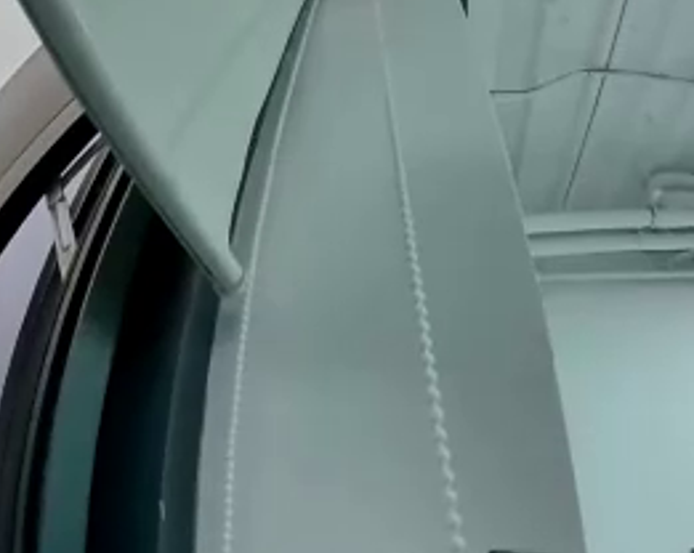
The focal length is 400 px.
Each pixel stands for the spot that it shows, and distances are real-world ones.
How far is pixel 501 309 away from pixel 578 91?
166.2cm

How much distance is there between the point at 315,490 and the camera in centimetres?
21.4

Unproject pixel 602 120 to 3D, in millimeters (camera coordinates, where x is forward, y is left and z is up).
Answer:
(1534, -1066, 736)

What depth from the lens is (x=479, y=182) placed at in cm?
31.8

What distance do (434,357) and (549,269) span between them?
1854mm

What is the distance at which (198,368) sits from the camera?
0.261 meters

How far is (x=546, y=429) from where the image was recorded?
19.9 centimetres

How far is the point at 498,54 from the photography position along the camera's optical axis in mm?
1403

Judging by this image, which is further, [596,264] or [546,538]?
[596,264]

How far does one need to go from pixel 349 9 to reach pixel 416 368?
562 mm

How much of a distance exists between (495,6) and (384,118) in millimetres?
1064

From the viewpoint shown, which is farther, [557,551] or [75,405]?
[75,405]

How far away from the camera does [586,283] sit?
73.68 inches

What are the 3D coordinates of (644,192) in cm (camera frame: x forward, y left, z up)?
(177.5, -151.6, 51.6)

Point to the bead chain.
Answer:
[448, 466]

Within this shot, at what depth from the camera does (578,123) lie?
156.8cm

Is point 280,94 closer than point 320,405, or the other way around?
point 320,405

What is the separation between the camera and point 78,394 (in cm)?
20.0
